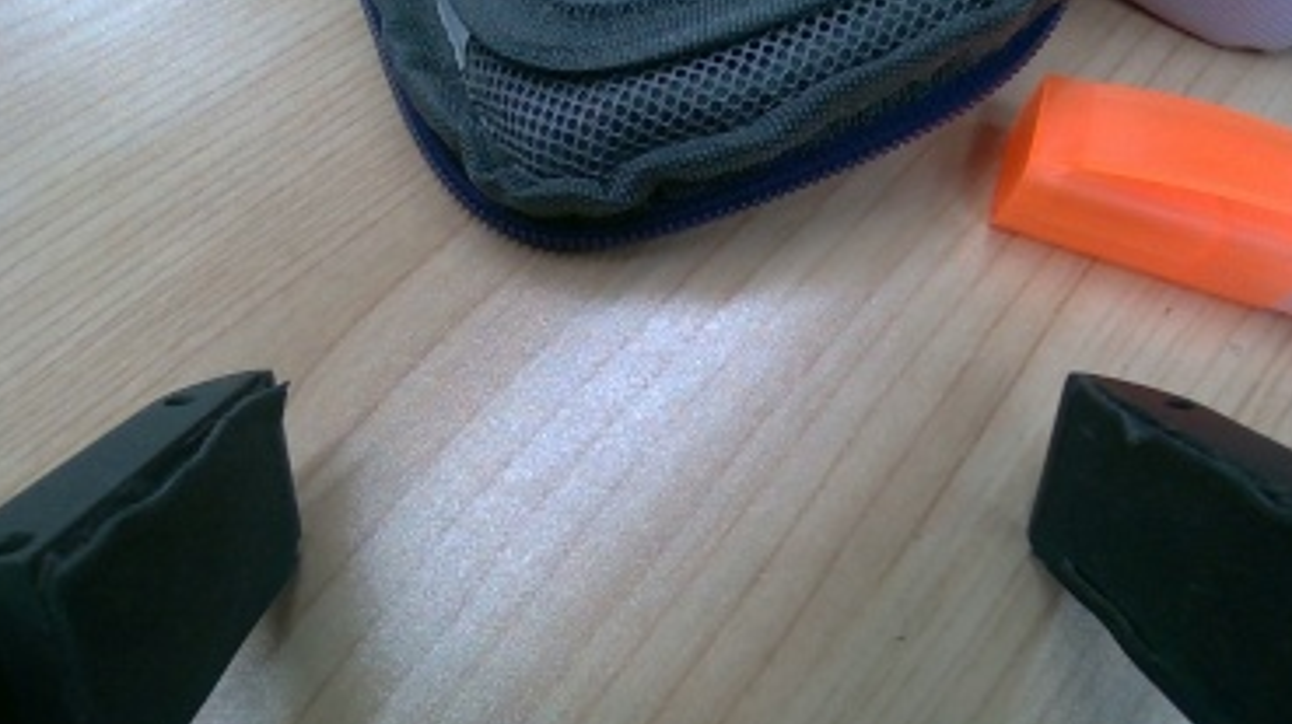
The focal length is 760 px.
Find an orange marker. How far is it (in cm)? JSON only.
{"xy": [1188, 194], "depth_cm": 10.1}
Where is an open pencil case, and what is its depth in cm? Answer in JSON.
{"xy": [698, 99], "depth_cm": 10.1}
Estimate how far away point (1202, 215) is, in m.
0.101
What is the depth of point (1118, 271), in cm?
11.2
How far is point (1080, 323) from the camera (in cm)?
10.9
